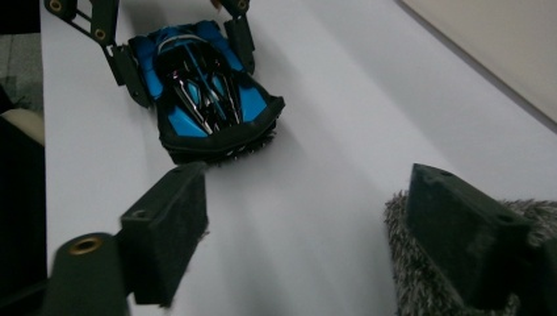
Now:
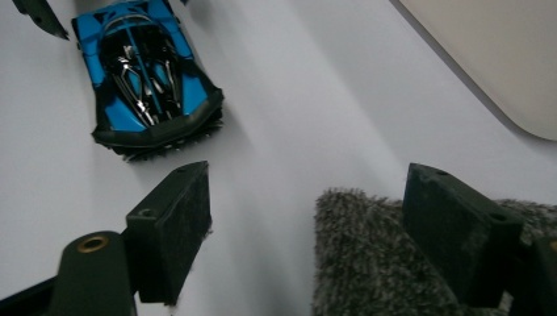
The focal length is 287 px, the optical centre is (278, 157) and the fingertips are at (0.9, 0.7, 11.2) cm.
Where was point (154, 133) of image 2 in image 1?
[219, 138]
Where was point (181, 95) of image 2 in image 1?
[240, 105]
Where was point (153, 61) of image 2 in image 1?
[210, 73]
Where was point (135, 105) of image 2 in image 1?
[196, 114]
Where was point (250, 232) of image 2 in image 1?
[308, 237]
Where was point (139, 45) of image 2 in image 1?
[198, 58]
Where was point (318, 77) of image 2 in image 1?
[363, 90]
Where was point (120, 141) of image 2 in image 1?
[186, 145]
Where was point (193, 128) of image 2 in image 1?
[257, 134]
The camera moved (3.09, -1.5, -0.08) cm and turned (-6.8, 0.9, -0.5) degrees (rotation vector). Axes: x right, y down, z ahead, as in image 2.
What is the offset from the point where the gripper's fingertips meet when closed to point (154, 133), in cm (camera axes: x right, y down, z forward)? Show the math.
In image 1: (219, 138)
Lens distortion: small
Corrected for the turn = (219, 138) rotated by (6.8, -0.9, 0.5) degrees = (214, 103)
Parallax in x = 214 - 154 = 60 px
Pixels from centre = 214 - 278 = -64 px
Depth = (focal length × move right - pixels from centre × move ahead) / parallax = (287 × 3.09 - (-64) × (-0.08)) / 60 = (886.83 - 5.12) / 60 = 881.71 / 60 = 14.7 cm
Right of the camera = (x - centre x) × depth / focal length = (154 - 278) × 14.7 / 287 = -6.4 cm
Down from the camera = (y - centre y) × depth / focal length = (133 - 157) × 14.7 / 287 = -1.2 cm
Offset = (right, down, depth) - fingertips = (-6.4, -1.2, 14.7) - (0.9, 0.7, 11.2) = (-7.3, -1.9, 3.5) cm
Would closing now pinch that exact spot? no
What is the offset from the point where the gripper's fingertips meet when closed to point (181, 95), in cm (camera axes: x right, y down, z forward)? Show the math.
In image 1: (240, 105)
Lens distortion: small
Corrected for the turn = (240, 105) rotated by (6.8, -0.9, 0.5) degrees = (235, 68)
Parallax in x = 235 - 181 = 54 px
Pixels from centre = 235 - 278 = -43 px
Depth = (focal length × move right - pixels from centre × move ahead) / parallax = (287 × 3.09 - (-43) × (-0.08)) / 54 = (886.83 - 3.44) / 54 = 883.39 / 54 = 16.4 cm
Right of the camera = (x - centre x) × depth / focal length = (181 - 278) × 16.4 / 287 = -5.5 cm
Down from the camera = (y - centre y) × depth / focal length = (95 - 157) × 16.4 / 287 = -3.5 cm
Offset = (right, down, depth) - fingertips = (-5.5, -3.5, 16.4) - (0.9, 0.7, 11.2) = (-6.4, -4.2, 5.2) cm
Would closing now pinch that exact spot? no
